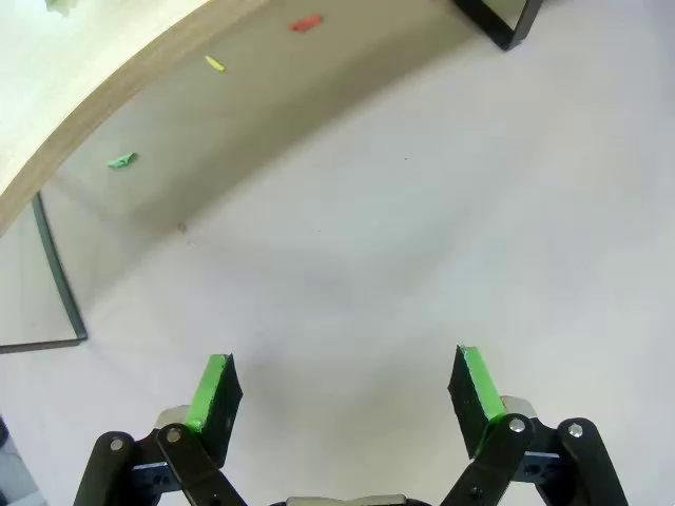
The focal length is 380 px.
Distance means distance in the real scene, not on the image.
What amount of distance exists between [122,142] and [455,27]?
0.277m

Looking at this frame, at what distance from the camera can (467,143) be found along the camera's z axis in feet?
0.769

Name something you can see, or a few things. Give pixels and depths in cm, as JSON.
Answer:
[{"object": "green scrap", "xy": [121, 160], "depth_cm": 26.7}]

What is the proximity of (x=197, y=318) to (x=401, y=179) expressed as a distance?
0.165m

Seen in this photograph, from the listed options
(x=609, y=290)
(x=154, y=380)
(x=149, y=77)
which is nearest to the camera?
(x=149, y=77)

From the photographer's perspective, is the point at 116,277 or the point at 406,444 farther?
the point at 116,277

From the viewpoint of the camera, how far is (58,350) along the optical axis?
264 millimetres

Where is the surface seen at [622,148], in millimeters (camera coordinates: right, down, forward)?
(211, -82, 219)

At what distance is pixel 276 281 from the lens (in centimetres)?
24.3

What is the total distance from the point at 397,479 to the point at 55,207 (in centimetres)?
35.5

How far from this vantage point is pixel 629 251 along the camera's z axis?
214mm

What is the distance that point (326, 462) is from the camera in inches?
9.08

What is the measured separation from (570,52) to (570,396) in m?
0.256

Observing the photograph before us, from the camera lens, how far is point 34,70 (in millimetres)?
101

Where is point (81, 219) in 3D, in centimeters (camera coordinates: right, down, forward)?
(-21.4, -3.2, 27.0)

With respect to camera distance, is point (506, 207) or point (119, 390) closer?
point (506, 207)

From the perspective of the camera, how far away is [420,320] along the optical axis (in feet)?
0.756

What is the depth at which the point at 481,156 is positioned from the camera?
0.763ft
